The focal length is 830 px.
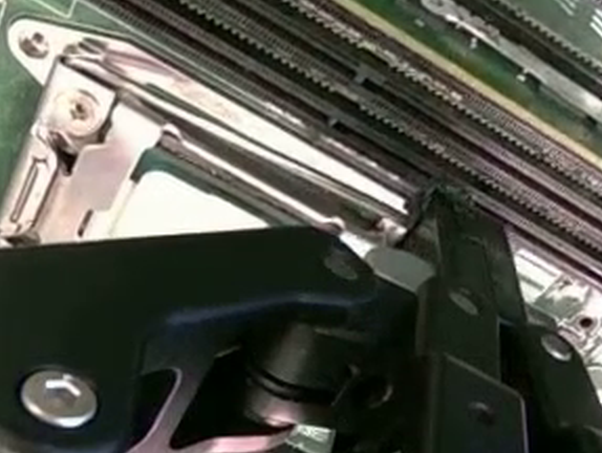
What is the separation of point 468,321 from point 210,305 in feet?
0.126

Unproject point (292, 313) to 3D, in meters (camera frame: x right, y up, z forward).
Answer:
(-0.001, -0.011, 0.107)

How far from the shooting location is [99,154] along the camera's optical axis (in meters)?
0.167

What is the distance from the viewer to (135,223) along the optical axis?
6.87 inches

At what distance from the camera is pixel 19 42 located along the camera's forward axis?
16.3 centimetres

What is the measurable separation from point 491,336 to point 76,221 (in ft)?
0.321

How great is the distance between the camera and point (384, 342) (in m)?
0.115

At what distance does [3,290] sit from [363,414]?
46 mm

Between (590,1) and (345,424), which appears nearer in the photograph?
(345,424)

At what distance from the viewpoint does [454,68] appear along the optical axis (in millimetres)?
118

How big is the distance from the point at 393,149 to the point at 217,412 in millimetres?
69

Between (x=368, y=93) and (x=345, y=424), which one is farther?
(x=368, y=93)

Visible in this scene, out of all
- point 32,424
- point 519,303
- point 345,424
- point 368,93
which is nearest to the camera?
point 32,424

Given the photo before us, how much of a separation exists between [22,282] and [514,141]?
10.1cm

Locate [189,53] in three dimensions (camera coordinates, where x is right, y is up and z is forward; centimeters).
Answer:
(-2.0, 3.1, 15.6)

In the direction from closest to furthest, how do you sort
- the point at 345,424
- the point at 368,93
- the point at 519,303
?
the point at 345,424
the point at 519,303
the point at 368,93

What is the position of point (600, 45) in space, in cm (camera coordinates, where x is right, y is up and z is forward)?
(5.3, 3.2, 14.5)

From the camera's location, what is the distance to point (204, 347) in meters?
0.100

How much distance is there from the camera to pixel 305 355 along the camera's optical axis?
0.110m

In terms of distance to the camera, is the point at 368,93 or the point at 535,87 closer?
the point at 535,87

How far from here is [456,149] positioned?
158 mm

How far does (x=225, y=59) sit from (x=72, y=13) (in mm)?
29

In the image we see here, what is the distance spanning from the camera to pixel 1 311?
0.273ft
